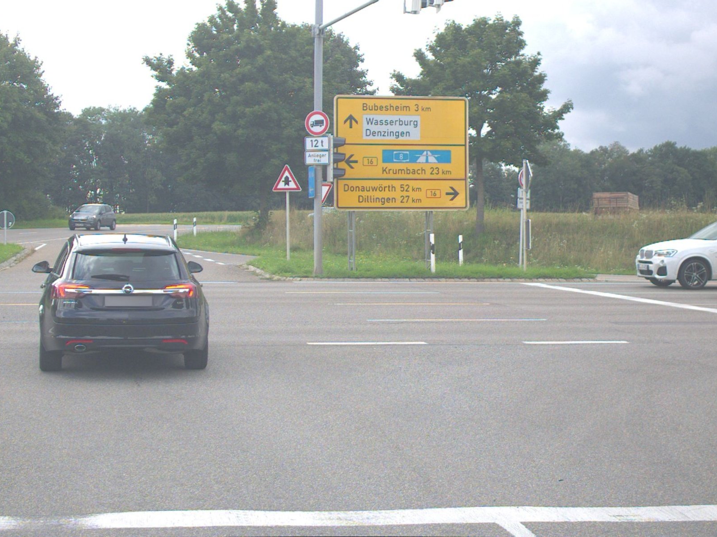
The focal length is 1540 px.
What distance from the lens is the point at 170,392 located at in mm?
14890

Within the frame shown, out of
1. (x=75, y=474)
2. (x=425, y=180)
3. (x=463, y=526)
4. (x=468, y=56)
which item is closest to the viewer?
(x=463, y=526)

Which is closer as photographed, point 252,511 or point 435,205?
point 252,511

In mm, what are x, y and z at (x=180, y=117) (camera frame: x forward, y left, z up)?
(67978, 7901, 6681)

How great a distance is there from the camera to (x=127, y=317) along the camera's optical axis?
1559 cm

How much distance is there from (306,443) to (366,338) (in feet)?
31.4

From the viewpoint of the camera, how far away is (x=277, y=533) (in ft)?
27.0

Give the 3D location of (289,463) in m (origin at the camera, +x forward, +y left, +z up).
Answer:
(10.66, 0.48, -1.35)

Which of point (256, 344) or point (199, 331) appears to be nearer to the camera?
point (199, 331)

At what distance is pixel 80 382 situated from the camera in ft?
51.7

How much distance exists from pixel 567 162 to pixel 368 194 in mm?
19052

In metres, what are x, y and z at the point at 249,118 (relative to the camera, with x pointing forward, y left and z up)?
(66.61, 4.71, 6.47)

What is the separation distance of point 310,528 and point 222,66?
59.1 m

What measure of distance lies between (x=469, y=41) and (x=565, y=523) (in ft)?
158

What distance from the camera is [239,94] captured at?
67.2 meters

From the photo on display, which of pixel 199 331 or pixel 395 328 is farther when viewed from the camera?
pixel 395 328

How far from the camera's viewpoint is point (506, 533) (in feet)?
27.3

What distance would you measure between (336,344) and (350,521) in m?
11.5

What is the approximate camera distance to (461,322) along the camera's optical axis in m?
24.1

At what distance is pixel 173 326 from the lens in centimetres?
1566

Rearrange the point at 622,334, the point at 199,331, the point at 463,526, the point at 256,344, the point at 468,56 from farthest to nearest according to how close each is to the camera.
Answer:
the point at 468,56 > the point at 622,334 > the point at 256,344 > the point at 199,331 > the point at 463,526

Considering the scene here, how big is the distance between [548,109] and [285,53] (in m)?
15.3

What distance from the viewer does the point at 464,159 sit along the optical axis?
38331 mm
